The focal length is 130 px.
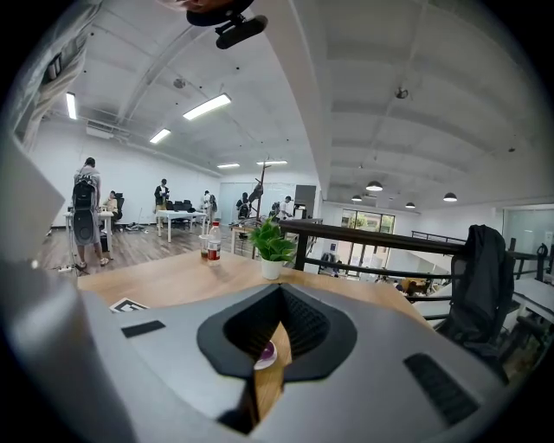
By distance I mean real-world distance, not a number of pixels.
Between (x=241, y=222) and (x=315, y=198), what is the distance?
3.73m

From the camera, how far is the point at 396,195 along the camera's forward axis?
15.680ft

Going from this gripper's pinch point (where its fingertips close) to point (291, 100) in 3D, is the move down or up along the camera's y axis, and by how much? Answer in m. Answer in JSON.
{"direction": "up", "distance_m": 2.691}

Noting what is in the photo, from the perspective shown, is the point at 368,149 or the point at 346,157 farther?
the point at 346,157

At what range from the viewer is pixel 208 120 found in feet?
9.85

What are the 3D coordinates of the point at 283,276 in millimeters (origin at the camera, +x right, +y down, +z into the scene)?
(20, 264, 582)

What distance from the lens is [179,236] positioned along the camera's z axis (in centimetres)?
311.7

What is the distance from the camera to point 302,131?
3.36 metres

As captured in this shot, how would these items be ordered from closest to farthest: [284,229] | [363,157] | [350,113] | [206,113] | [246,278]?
[246,278]
[284,229]
[350,113]
[206,113]
[363,157]

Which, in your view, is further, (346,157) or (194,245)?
(346,157)

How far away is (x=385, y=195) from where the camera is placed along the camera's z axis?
4.95 metres

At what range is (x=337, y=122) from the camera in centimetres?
257.0

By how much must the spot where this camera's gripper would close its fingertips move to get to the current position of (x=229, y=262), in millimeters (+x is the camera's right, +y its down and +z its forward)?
(-252, 171, 539)

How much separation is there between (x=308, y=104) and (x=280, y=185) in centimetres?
432.3

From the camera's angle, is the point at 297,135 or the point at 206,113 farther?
the point at 297,135

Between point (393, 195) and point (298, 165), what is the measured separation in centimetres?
459.5

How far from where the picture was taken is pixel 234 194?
5706mm

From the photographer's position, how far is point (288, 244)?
0.58 m

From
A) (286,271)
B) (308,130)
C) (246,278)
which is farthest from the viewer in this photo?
(308,130)

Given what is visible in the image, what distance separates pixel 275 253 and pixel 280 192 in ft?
16.15

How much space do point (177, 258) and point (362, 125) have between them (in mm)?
3971

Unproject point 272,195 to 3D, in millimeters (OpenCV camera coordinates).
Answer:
(-287, -1038, 5350)

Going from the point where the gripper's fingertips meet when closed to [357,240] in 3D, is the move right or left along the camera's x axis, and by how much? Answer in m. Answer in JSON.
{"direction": "right", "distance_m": 0.449}

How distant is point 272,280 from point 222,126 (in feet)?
14.89

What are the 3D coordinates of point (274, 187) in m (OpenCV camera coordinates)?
(-0.179, -1.361, 5.319)

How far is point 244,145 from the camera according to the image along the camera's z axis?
4.48 meters

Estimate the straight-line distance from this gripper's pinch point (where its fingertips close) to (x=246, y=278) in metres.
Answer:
0.48
